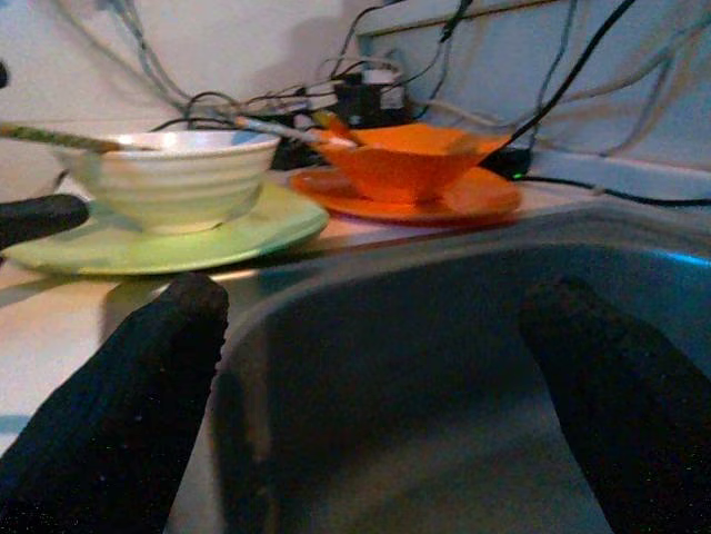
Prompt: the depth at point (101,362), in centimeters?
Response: 7

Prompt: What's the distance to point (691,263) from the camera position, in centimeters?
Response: 31

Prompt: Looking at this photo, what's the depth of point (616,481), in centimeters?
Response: 7

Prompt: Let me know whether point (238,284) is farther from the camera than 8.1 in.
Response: yep

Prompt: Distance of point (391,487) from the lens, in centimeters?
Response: 33

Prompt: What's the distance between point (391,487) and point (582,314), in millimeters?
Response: 293

